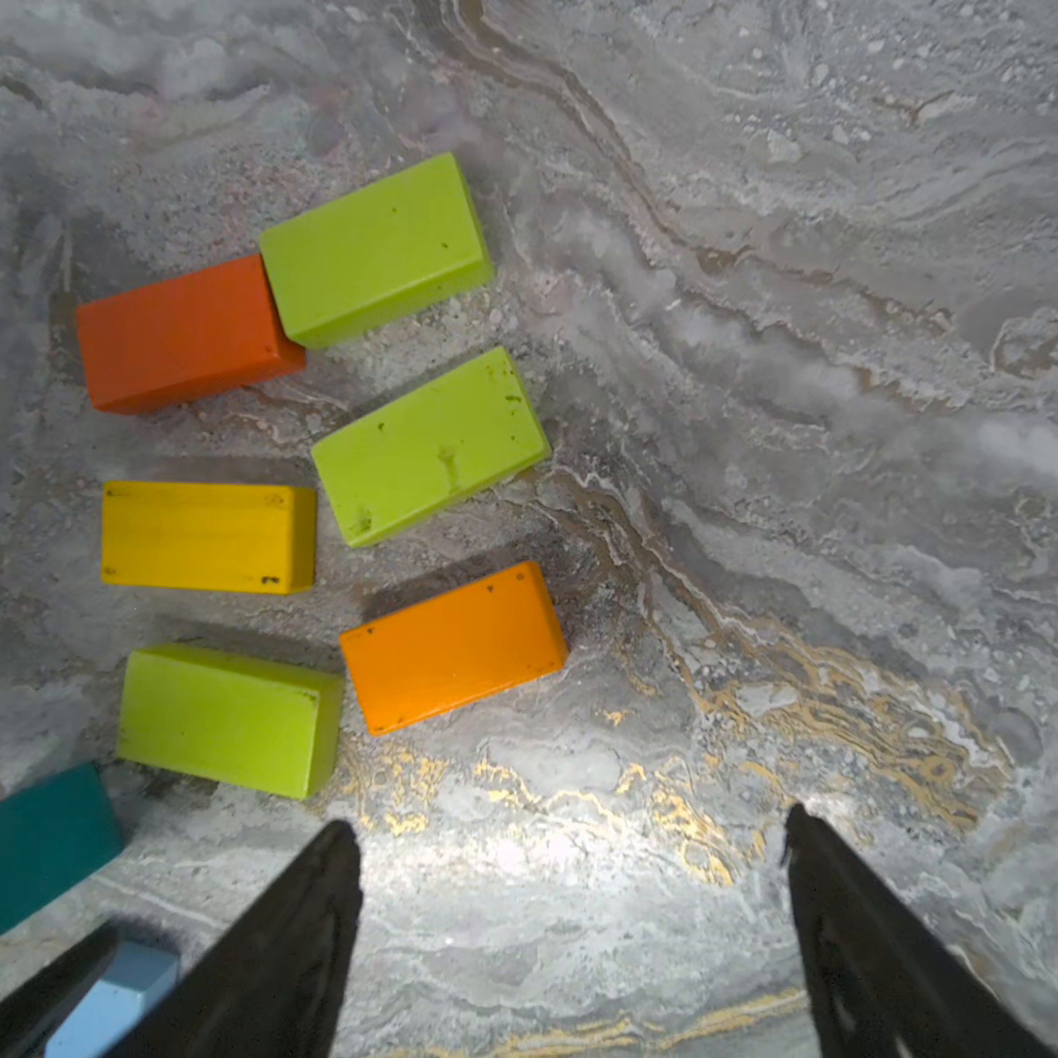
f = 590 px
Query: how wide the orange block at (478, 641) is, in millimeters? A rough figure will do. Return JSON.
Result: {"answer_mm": 28}
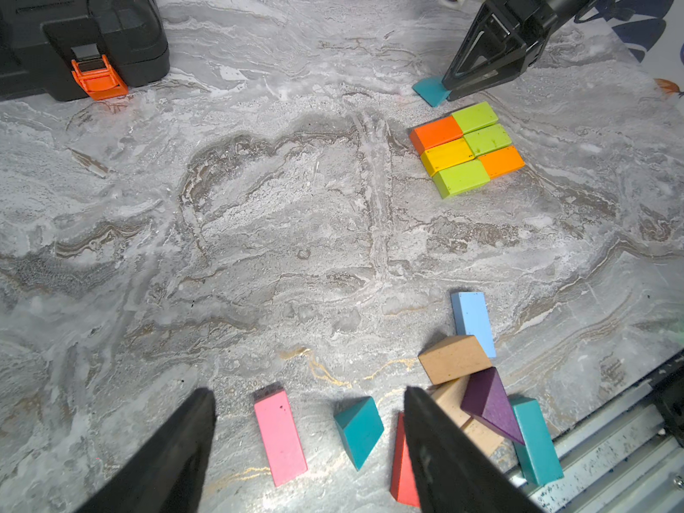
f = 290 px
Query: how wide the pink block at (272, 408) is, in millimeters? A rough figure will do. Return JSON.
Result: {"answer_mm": 29}
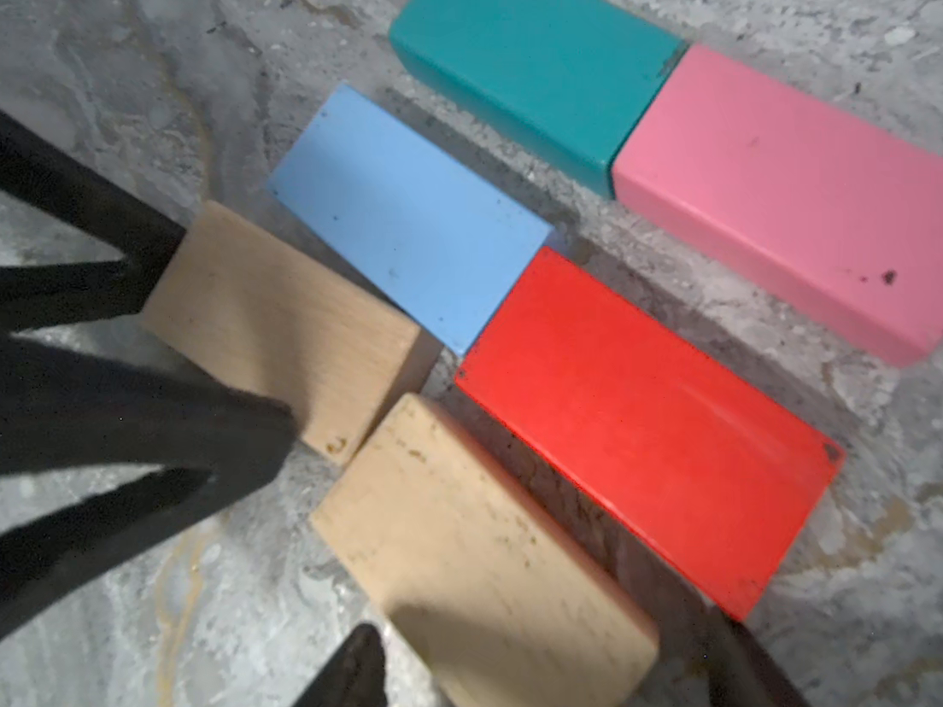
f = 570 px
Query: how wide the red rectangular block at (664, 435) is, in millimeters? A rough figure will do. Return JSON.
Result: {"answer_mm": 28}
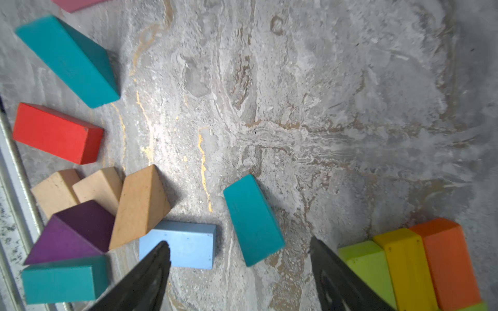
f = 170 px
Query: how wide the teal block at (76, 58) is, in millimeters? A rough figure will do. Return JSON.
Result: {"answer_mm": 34}
